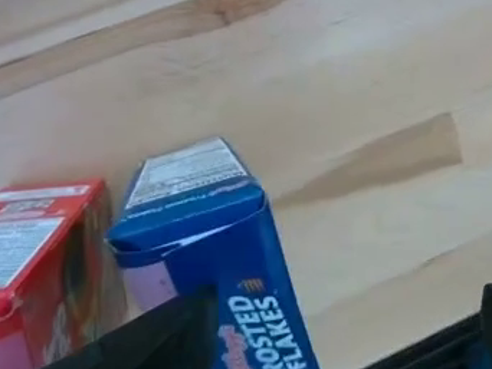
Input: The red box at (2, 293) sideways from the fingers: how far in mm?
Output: 84 left
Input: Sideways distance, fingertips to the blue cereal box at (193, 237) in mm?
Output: 40 left
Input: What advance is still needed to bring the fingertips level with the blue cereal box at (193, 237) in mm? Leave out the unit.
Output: 10
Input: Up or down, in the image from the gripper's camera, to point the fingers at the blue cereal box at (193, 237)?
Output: up
